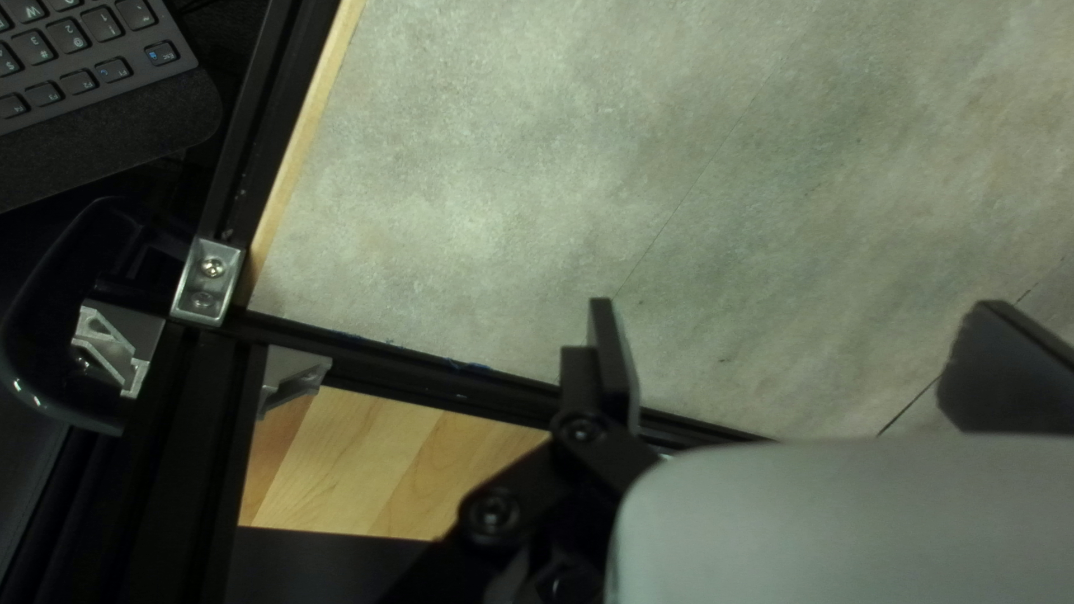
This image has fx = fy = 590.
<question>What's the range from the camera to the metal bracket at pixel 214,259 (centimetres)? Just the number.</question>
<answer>25</answer>
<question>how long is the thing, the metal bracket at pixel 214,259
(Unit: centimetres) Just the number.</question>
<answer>3</answer>
